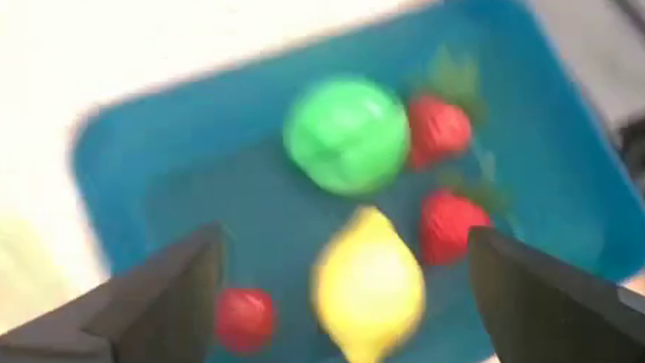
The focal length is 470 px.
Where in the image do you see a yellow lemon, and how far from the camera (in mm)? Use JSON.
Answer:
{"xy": [367, 286], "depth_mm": 172}

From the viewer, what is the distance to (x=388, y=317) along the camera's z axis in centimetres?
17.4

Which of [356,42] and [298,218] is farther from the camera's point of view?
[298,218]

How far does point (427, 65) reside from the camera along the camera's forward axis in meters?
0.22

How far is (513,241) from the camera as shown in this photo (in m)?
0.10

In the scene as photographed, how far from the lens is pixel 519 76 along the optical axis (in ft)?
0.67

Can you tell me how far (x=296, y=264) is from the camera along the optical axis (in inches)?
8.46

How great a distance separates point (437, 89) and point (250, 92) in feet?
0.29

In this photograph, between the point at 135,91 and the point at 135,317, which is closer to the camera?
the point at 135,317

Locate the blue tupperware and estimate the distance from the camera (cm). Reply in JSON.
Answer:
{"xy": [121, 180], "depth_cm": 19.0}

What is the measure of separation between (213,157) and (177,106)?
51 millimetres

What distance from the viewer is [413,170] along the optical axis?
0.750ft

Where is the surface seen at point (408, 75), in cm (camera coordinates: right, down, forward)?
(4.0, -4.9, 21.7)

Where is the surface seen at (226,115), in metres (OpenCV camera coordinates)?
(-0.041, -0.028, 0.198)

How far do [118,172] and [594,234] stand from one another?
195 millimetres

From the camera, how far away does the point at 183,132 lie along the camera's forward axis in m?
0.19

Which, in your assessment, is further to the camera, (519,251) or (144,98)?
(144,98)

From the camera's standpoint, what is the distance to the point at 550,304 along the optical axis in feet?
0.26

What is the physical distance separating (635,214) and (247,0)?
8.08 inches
